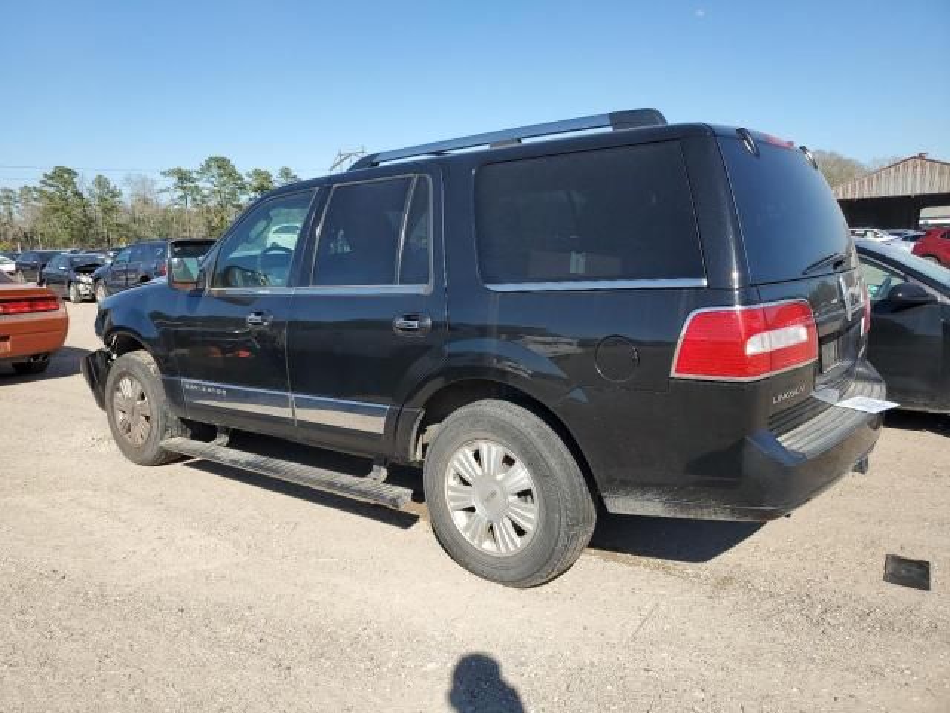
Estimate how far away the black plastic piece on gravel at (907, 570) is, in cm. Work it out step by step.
Opposite edges: (883, 567), (931, 577)
Physical span ≈ 23.1 cm
Span in pixels = √((931 − 883)² + (577 − 567)²) = 49 px
Focal length ≈ 700 px
Depth = focal length × physical span / span in pixels = 700 × 23.1 / 49 = 330.0 cm
